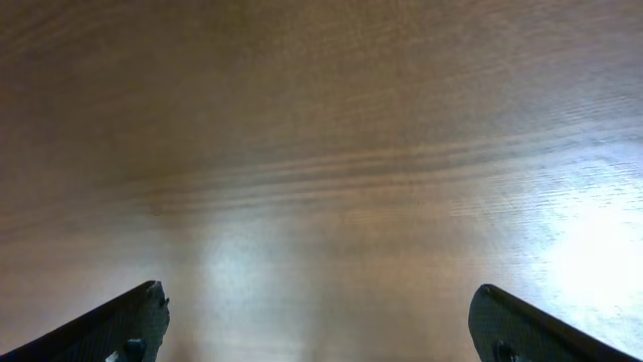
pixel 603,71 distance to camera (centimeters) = 17.8
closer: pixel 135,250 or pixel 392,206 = pixel 392,206
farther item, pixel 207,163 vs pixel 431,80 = pixel 207,163
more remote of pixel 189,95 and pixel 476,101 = pixel 189,95
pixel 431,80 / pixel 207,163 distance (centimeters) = 18.9
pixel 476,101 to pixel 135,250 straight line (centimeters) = 36.1
